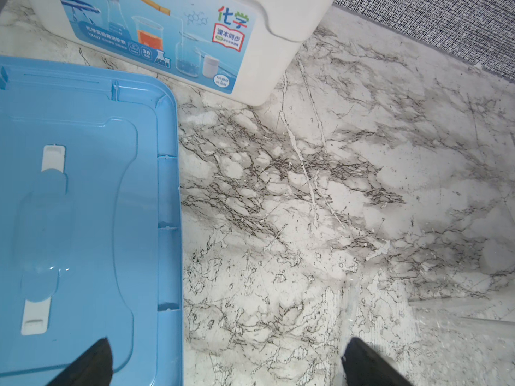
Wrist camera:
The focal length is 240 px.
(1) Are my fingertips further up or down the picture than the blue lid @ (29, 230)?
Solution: down
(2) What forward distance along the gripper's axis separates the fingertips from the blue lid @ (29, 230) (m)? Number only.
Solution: 0.130
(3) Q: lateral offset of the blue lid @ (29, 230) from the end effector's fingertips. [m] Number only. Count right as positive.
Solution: -0.179
